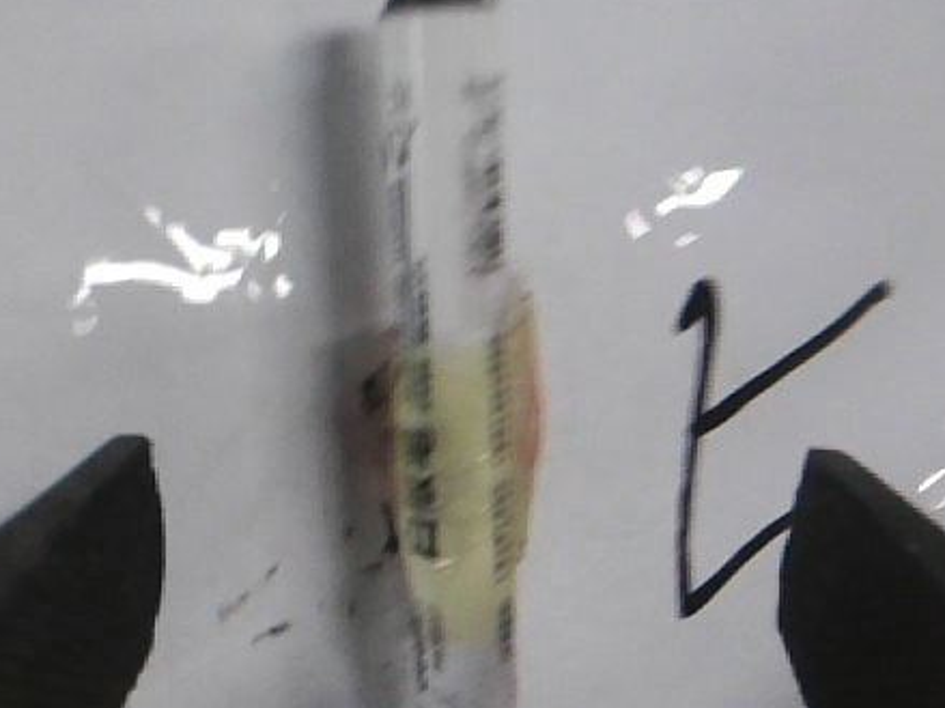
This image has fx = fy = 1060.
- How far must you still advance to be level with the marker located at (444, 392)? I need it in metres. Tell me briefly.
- About 0.023 metres.
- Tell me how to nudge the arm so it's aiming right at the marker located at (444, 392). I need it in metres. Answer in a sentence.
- Shift it 0.004 metres to the left and 0.002 metres up.
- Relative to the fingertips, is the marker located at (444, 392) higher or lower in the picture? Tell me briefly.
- The marker located at (444, 392) is higher in the picture.
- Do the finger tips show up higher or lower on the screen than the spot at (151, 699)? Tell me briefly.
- The finger tips are higher in the frame.
